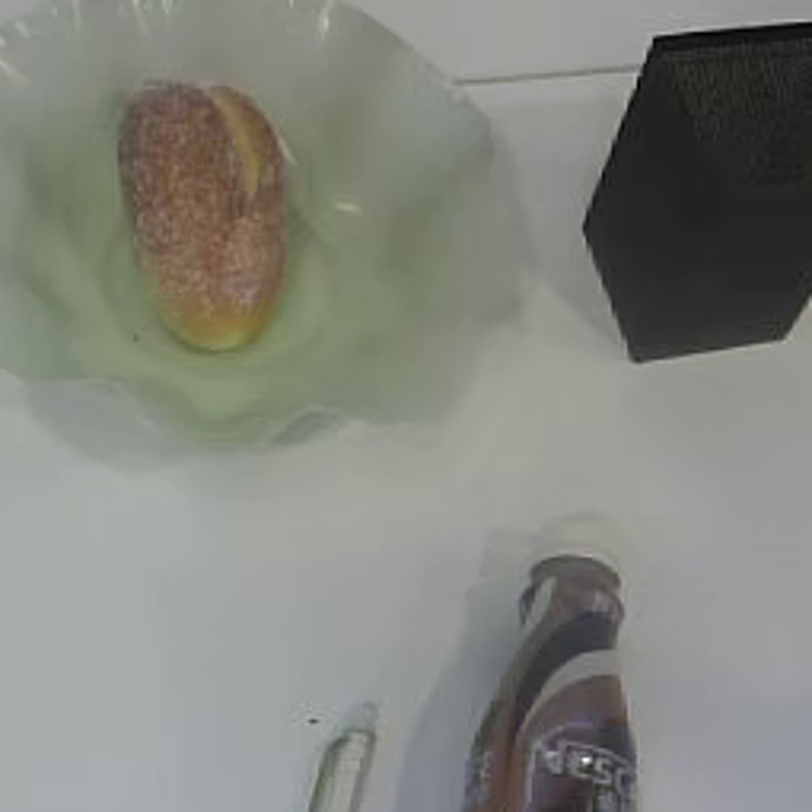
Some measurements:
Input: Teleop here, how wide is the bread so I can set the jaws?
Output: About 57mm
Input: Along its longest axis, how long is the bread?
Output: About 96mm
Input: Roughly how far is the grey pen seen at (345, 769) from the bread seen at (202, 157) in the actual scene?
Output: About 227mm
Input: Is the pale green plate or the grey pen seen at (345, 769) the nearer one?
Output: The grey pen
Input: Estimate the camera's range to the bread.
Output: About 569mm
